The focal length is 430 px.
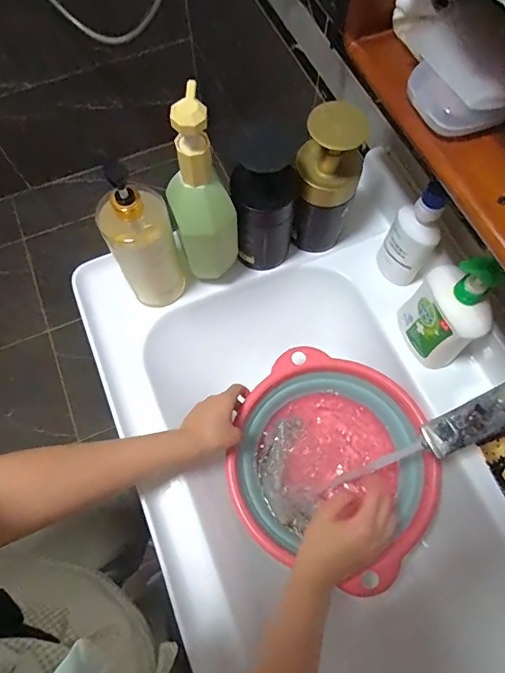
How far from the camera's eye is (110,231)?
0.488 m

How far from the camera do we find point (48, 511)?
1.215 feet

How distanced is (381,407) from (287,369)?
0.144 meters

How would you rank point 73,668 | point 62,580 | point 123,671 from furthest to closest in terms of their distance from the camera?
point 62,580
point 123,671
point 73,668

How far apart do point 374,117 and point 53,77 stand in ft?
3.818

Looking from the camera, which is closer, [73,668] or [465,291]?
[73,668]

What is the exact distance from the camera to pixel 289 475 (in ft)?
1.990

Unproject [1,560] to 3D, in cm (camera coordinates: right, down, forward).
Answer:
(-26.7, 23.9, 45.6)

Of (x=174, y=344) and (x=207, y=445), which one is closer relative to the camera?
(x=207, y=445)

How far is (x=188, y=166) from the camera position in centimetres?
42.3

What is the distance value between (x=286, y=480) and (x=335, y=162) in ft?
1.392

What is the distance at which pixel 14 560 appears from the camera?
461 millimetres

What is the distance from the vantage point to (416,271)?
59.7 cm

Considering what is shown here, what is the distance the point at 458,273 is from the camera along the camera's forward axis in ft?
1.573

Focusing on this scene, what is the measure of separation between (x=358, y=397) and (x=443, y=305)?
0.634 ft

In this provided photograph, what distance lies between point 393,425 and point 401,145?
409 mm

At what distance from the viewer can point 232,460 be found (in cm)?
57.6

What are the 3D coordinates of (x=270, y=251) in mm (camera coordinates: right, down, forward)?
(25, -120, 606)

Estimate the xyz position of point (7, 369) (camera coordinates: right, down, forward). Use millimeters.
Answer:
(-885, 120, 1547)

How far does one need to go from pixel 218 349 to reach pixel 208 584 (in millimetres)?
344

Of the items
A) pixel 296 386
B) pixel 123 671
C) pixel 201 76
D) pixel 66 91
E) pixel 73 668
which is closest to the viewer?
pixel 73 668

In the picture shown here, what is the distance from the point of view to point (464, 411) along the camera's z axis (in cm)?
45.1

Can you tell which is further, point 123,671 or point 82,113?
point 82,113
